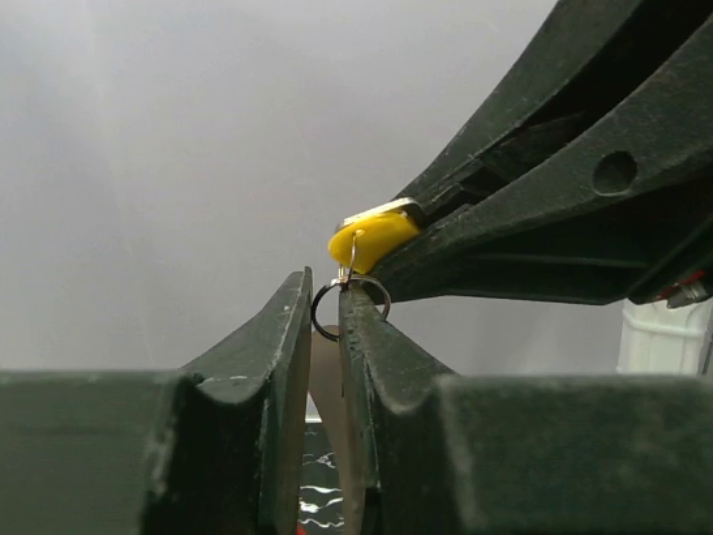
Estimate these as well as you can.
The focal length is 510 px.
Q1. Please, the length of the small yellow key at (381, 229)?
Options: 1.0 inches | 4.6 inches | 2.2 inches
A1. 1.0 inches

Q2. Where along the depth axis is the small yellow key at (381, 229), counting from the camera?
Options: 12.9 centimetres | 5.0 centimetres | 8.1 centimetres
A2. 12.9 centimetres

